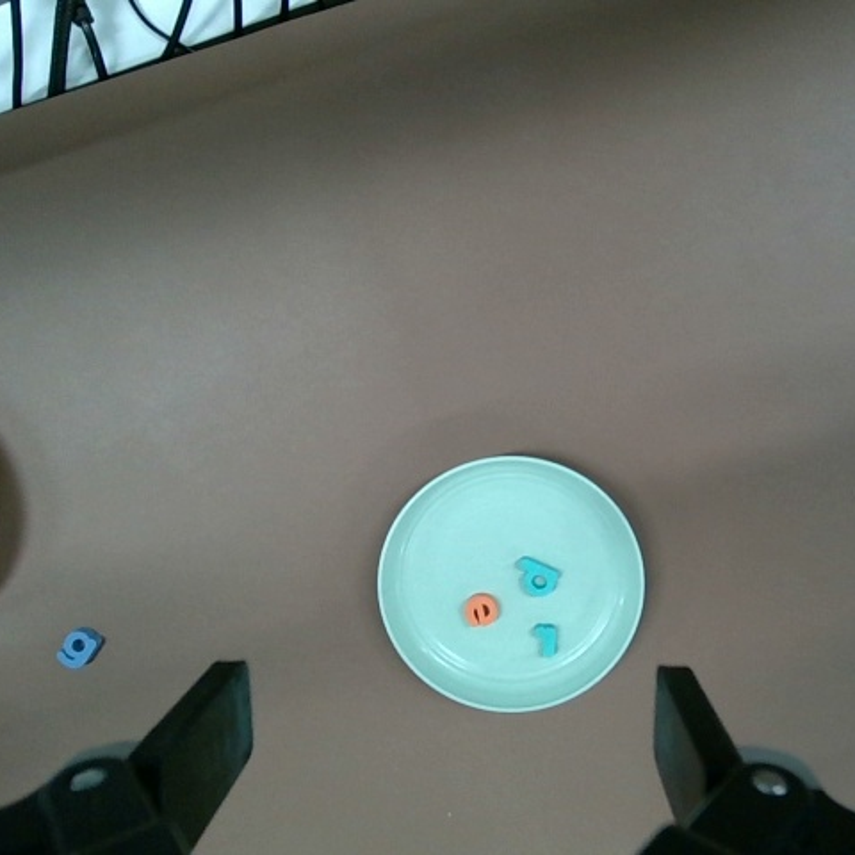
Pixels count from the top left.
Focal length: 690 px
I'm wondering whether the blue plate at (522,533) is less wide than 100 millimetres.
Answer:
Nope.
What's the camera's distance to the blue plate at (522,533)? Tell me briefly.
Answer:
Measured from the camera, the blue plate at (522,533) is 528 millimetres away.
